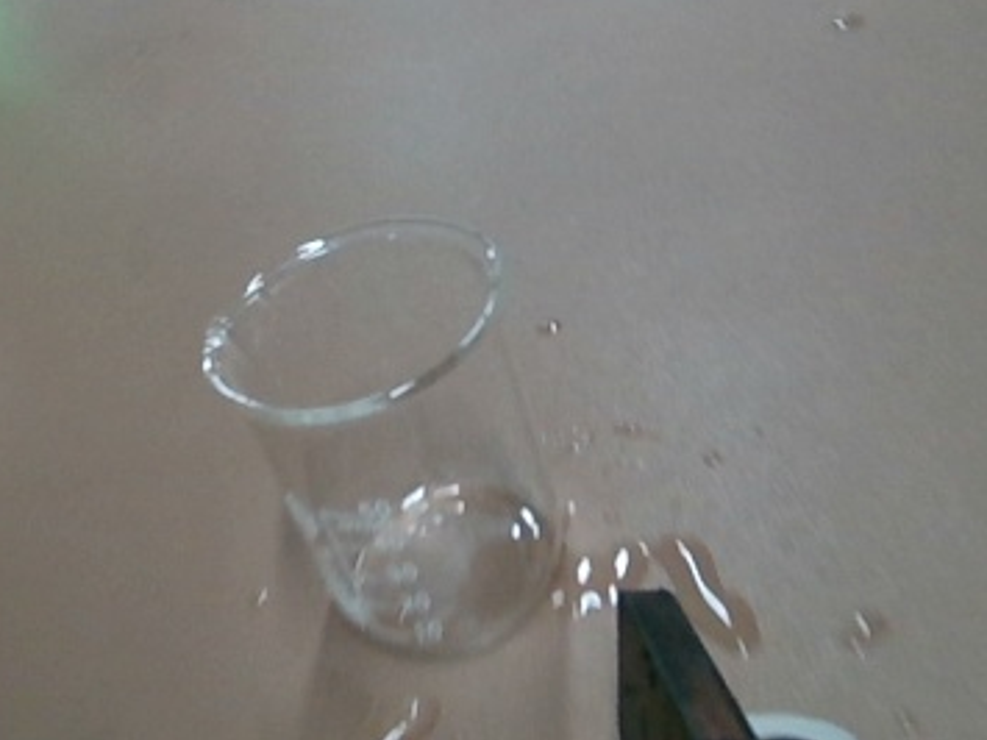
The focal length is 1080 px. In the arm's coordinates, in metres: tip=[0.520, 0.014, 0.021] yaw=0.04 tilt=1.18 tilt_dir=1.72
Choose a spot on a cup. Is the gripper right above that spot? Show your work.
Cup: pixel (446, 502)
Where the gripper would land: (366, 733)
Offset right in the picture ~ 0.017 m
Offset up in the picture ~ 0.047 m
Picture right, in the arm's axes = (cos(yaw), sin(yaw)) = (cos(0.04), sin(0.04)) = (0.999, 0.040)
Picture up, in the arm's axes = (-sin(yaw), cos(yaw)) = (-0.040, 0.999)
Move = offset right * picture right + offset up * picture up = 0.017 * (0.999, 0.040) + 0.047 * (-0.040, 0.999) = (0.015, 0.048) m
Goal = tip + move = (0.520, 0.014) + (0.015, 0.048) = (0.535, 0.062) m
Distance to move = sqrt(0.015**2 + 0.048**2) = 0.050 m
Lined up (within 0.02 m)? 0.050 >= 0.02, so no
